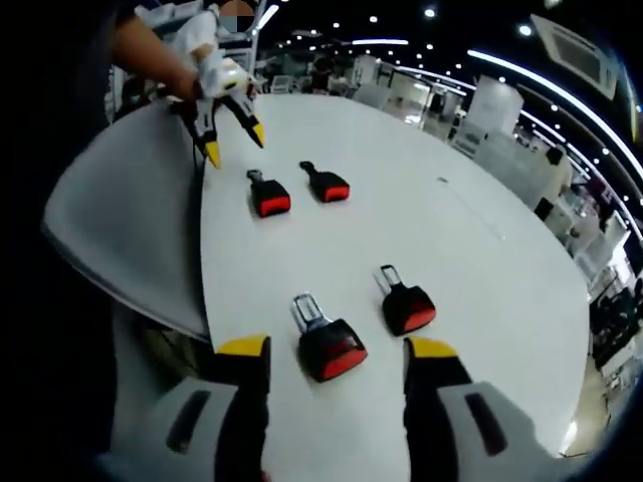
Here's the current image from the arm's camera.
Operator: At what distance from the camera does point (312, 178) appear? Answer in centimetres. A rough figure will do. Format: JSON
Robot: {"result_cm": 37}
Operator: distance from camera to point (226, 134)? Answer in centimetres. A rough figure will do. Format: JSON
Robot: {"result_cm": 56}
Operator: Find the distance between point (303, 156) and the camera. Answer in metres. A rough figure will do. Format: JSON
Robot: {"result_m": 0.48}
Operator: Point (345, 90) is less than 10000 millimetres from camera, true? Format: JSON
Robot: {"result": true}
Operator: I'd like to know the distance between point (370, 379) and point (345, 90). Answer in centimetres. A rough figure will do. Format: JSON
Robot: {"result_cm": 597}
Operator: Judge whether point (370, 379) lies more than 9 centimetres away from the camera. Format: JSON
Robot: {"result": true}
